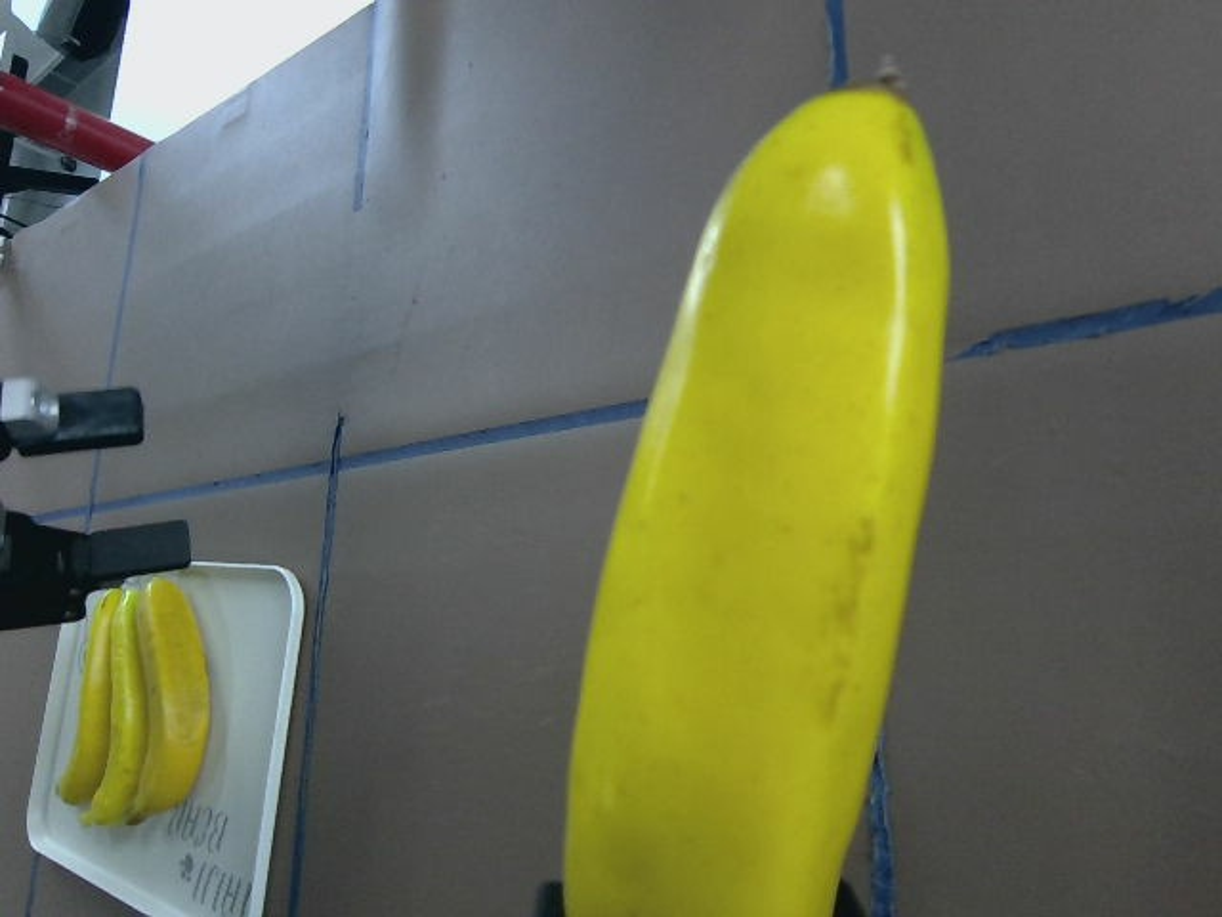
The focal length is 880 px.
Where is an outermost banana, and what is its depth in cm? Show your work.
Location: (745, 635)
Endpoints: (628, 483), (915, 536)
Apparent size = √((915 - 628)² + (536 - 483)²) = 292 px
True size ≈ 4.1 cm
Depth = focal length × true size / apparent size = 880 × 4.1 / 292 = 12.4 cm
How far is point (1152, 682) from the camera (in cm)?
31.9
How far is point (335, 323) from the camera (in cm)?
68.2
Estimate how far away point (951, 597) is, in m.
0.367
